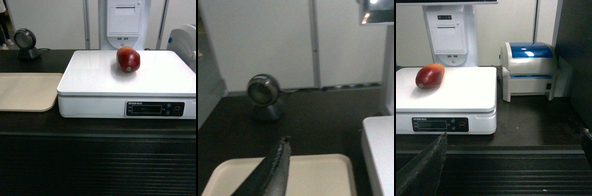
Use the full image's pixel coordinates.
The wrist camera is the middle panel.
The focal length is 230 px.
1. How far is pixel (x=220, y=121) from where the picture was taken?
0.699 m.
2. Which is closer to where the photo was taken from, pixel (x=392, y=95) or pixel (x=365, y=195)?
Pixel (x=365, y=195).
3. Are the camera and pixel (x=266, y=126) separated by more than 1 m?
No.
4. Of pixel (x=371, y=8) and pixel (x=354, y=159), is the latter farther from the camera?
Yes.
